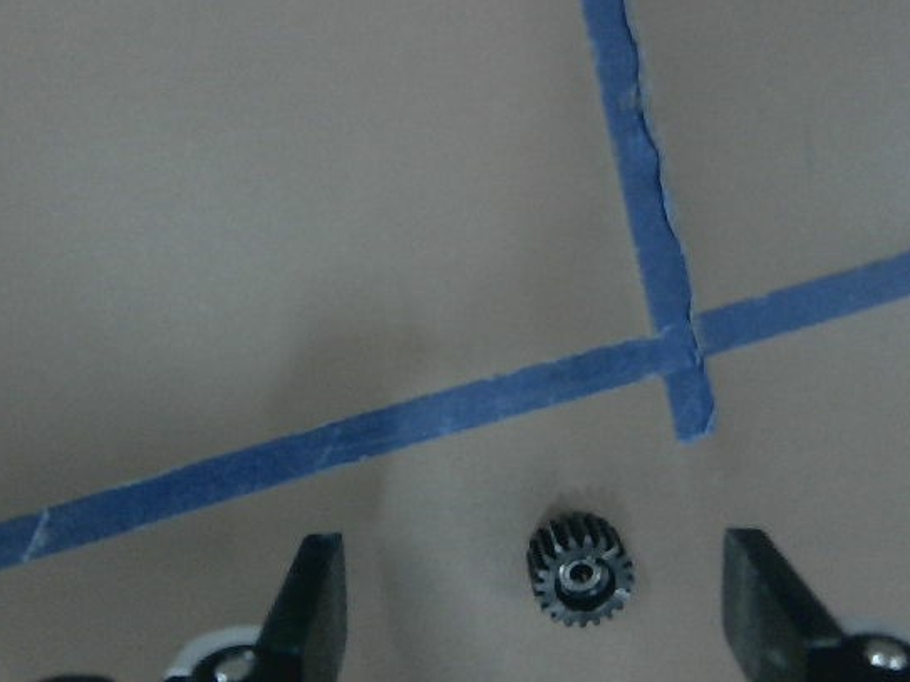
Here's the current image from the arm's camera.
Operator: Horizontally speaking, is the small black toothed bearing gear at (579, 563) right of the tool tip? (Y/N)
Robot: Y
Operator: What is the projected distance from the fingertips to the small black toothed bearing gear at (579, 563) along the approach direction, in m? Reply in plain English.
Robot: Along the gripper's pointing direction, the small black toothed bearing gear at (579, 563) lies ahead of the fingertips by 0.007 metres.
